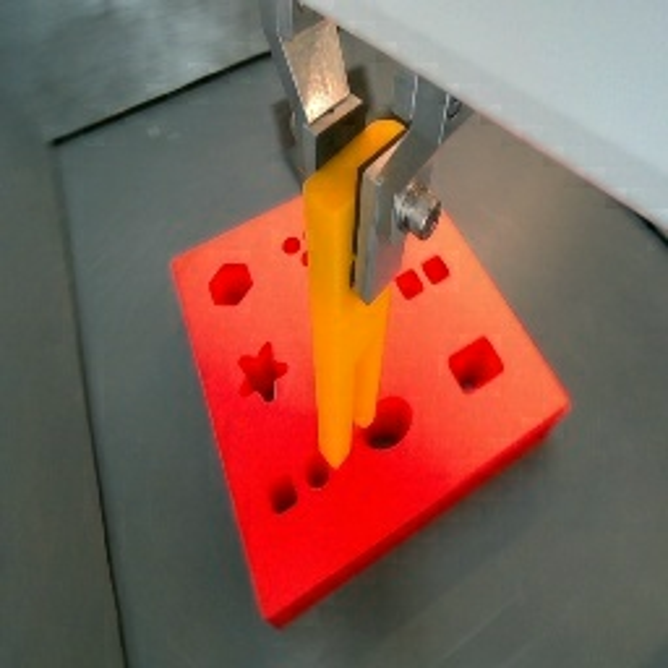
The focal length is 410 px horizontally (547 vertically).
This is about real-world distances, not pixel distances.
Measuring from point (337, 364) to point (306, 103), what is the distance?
7.8 centimetres

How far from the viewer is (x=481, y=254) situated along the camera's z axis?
39.9 cm

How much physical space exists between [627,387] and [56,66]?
2.137ft

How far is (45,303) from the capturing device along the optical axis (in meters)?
0.365

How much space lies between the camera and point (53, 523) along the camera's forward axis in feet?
0.914

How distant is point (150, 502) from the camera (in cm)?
31.4

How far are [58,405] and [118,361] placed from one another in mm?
56

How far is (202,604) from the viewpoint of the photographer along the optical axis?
284 millimetres

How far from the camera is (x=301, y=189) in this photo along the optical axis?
0.446m

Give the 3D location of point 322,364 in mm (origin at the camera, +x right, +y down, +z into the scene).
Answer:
(-2, 9, 172)

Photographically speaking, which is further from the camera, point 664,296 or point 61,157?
point 61,157

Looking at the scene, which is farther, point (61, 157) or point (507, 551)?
point (61, 157)

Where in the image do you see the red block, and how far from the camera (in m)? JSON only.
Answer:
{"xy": [418, 356], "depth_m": 0.300}

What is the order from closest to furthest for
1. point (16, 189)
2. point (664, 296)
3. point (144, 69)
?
point (664, 296) < point (16, 189) < point (144, 69)

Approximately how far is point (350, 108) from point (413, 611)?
0.251 meters

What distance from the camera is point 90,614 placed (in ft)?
0.874

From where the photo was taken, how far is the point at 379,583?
28.4cm

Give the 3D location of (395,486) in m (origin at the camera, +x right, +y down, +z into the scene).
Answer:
(0.044, 0.072, 0.262)
